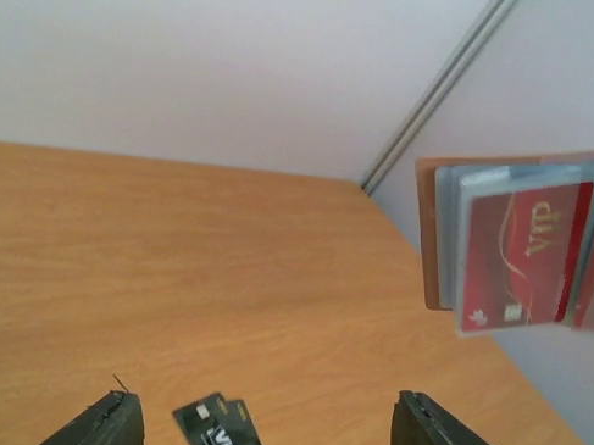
Query: A helper must lay a rope straight from the camera to one object. Which requires the shortest rope, the thin rectangular black card @ (x=217, y=427) or the red card @ (x=525, y=232)?
Result: the red card
Query: Which way, left or right, would the red card @ (x=525, y=232) travel in the picture if someone kicked it straight away from the thin rectangular black card @ (x=217, y=427)?
Result: right
Query: Quick one: tapping the red card @ (x=525, y=232) to move it farther from the thin rectangular black card @ (x=217, y=427). right or left side, as seen in the image?
Result: left
Query: If the thin rectangular black card @ (x=217, y=427) is ranked as less distant from the camera than the red card @ (x=525, y=232), is that ranking wrong or correct?
Result: wrong
